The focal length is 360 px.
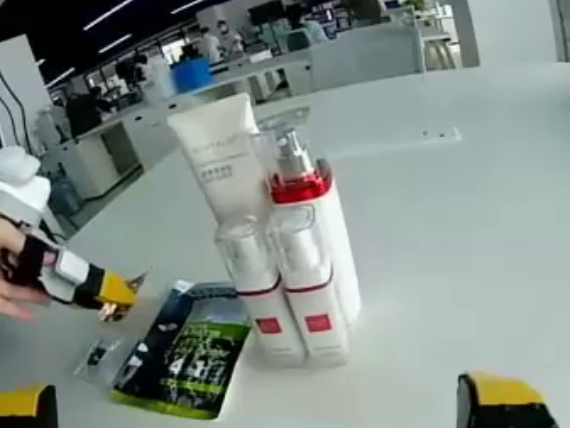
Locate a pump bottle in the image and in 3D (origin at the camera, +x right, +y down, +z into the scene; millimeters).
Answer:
[301,210], at (9, -2, 199)

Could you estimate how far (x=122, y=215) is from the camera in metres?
0.65

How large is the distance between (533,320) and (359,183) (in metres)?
0.30

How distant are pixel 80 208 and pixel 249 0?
3.84 meters

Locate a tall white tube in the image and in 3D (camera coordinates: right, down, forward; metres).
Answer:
[217,171], at (-0.045, -0.028, 0.233)

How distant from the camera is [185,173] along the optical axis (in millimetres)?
758

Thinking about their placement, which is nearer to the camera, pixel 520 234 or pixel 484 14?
pixel 520 234

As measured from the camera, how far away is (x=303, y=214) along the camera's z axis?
19.5 centimetres

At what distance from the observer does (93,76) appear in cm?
451.6

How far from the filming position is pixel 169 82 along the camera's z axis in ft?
9.04

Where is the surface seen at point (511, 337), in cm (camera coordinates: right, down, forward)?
(16.3, 8.5, 20.5)

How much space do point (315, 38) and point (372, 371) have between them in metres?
3.69

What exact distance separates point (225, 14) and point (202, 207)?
17.548ft

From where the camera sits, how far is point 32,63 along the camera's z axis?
3338 millimetres

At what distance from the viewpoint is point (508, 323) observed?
0.708 ft

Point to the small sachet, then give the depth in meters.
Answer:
(102, 357), 0.306 meters

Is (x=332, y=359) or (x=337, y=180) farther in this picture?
(x=337, y=180)

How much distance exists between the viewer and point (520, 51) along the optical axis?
2.01 metres

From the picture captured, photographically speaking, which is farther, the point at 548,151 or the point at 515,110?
the point at 515,110

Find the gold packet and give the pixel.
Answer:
(115,312)

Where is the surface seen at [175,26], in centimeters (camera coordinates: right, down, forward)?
(-163.5, -292.4, 477.0)
